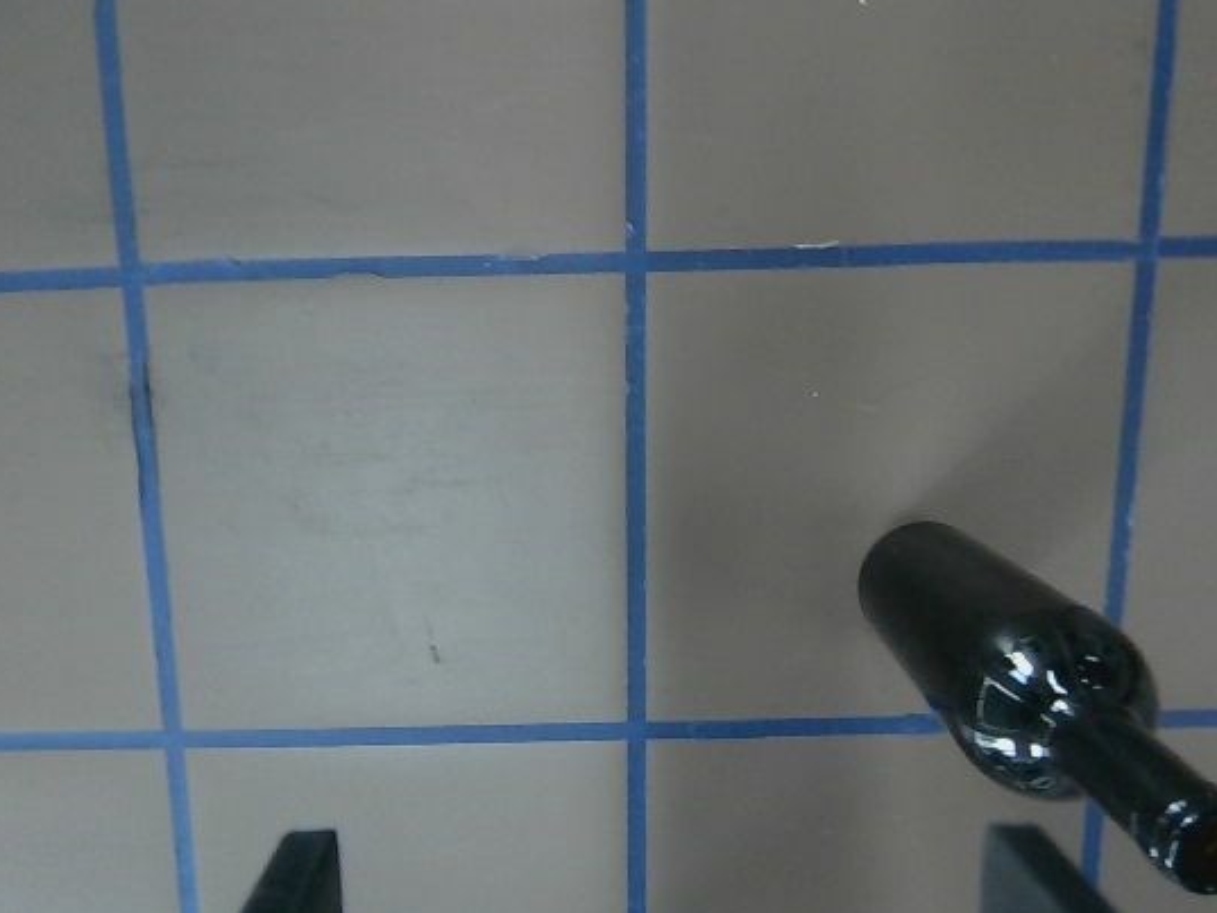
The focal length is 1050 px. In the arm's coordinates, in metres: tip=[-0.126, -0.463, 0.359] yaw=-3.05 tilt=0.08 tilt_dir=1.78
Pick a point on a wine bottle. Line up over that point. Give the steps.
Wine bottle: at (1043, 692)
Going straight down, the gripper lands at: (591, 454)
Error right in the image ≈ 0.150 m
Error up in the image ≈ -0.055 m
Image right, in the arm's axes = (cos(yaw), sin(yaw)) = (cos(-3.05), sin(-3.05)) = (-0.996, -0.091)
Image up, in the arm's axes = (-sin(yaw), cos(yaw)) = (0.091, -0.996)
Move = error right × image right + error up × image up = 0.150 × (-0.996, -0.091) + (-0.055) × (0.091, -0.996) = (-0.154, 0.041) m
Goal = tip + move = (-0.126, -0.463) + (-0.154, 0.041) = (-0.280, -0.422) m
Length of the move = √((-0.154)² + 0.041²) = 0.159 m
Lined up before moving (within 0.02 m)? 0.159 ≥ 0.02, so no
